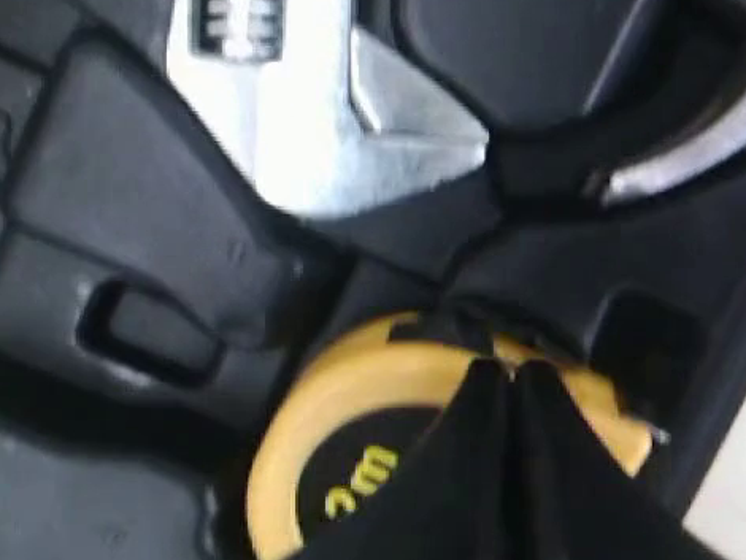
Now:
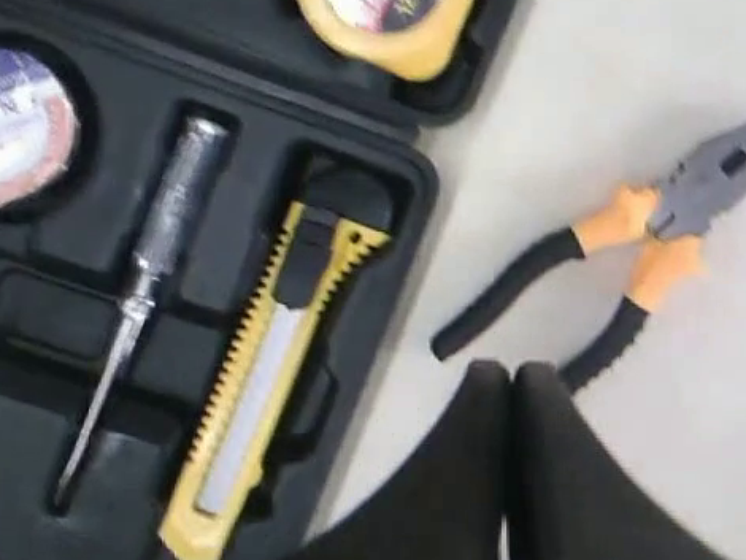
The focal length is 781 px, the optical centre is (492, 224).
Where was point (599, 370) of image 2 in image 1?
out of view
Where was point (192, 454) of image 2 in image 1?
out of view
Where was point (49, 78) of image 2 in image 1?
out of view
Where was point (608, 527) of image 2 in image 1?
on the gripper
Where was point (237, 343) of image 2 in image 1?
out of view
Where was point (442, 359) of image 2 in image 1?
out of view
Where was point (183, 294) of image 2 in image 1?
out of view
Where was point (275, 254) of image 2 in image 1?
out of view
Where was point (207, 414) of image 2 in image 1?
out of view
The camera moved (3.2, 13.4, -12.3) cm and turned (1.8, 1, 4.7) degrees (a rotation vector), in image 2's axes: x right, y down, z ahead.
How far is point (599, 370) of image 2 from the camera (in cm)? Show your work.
Match in image 1: out of view, so can't triangulate
Estimated depth ≈ 29.0 cm
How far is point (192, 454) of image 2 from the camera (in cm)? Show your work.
Match in image 1: out of view, so can't triangulate
Estimated depth ≈ 26.4 cm
